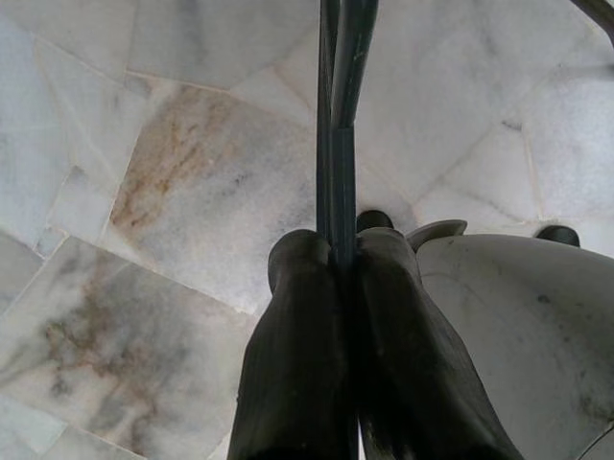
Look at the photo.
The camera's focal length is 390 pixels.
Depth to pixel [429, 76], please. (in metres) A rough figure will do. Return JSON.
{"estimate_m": 0.59}
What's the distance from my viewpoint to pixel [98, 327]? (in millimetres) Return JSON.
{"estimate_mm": 667}
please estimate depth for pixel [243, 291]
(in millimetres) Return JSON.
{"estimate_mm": 643}
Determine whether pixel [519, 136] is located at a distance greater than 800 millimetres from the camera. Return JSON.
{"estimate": false}
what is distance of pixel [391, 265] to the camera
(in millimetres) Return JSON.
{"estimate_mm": 78}
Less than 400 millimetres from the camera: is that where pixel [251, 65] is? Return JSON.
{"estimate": false}
